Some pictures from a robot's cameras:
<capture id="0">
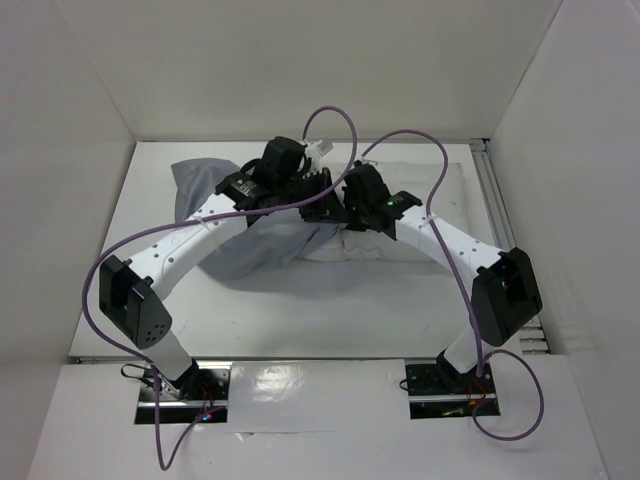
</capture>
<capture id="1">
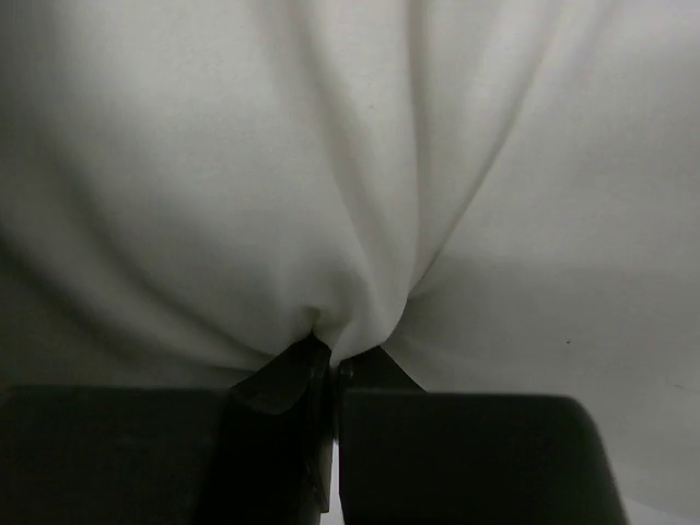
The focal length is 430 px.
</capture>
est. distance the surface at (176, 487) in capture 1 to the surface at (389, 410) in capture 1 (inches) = 0.6
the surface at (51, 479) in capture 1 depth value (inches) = 1.2
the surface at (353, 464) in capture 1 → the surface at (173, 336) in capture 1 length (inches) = 4.4
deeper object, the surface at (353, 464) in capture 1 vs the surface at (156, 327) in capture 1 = surface at (156, 327) in capture 1
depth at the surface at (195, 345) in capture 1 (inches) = 5.1
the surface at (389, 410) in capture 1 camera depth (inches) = 1.3
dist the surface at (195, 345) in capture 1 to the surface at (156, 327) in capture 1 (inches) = 0.5
